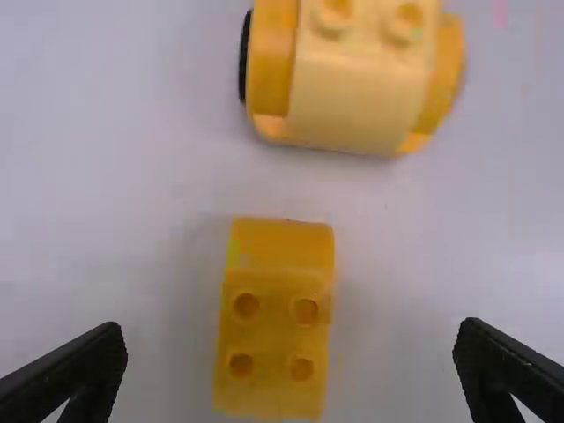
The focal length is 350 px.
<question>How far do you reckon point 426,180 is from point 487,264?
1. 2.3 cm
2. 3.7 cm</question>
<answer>2.</answer>
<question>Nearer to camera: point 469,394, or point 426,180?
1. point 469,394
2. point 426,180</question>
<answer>1.</answer>
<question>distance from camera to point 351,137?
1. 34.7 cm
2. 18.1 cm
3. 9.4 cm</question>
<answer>3.</answer>
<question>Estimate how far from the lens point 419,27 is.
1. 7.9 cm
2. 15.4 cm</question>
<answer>1.</answer>
